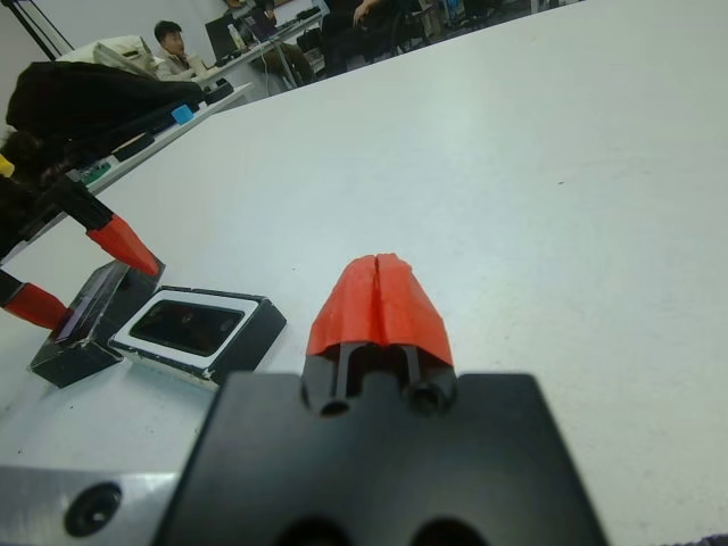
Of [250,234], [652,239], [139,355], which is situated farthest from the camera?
[250,234]

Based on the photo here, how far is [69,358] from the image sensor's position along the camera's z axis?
0.703 feet

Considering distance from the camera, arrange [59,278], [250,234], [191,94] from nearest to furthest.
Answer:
[250,234] < [59,278] < [191,94]

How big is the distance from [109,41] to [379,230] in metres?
1.487

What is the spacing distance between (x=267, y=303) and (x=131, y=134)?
1140 millimetres

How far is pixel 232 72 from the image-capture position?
2249 millimetres

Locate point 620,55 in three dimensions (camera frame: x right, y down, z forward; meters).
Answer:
(0.201, -0.196, 0.271)

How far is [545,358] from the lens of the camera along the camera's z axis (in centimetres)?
12.2

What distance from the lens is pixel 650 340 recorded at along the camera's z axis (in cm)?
11.3

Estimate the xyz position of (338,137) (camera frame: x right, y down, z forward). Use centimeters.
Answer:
(-4.1, -17.5, 37.7)

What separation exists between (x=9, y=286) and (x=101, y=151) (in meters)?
1.005

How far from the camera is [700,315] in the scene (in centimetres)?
11.2

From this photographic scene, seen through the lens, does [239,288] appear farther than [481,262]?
Yes

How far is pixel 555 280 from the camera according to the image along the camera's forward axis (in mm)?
144

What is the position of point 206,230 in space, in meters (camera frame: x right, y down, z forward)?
(-0.165, -0.063, 0.332)

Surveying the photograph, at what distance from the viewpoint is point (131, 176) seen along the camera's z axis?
0.682 meters

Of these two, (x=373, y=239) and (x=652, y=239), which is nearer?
(x=652, y=239)

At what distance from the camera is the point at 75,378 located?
225mm

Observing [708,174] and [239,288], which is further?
[239,288]

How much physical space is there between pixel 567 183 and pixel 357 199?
14.1 cm

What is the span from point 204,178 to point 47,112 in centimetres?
93.2

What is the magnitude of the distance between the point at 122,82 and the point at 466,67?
3.573ft

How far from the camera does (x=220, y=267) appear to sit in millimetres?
267
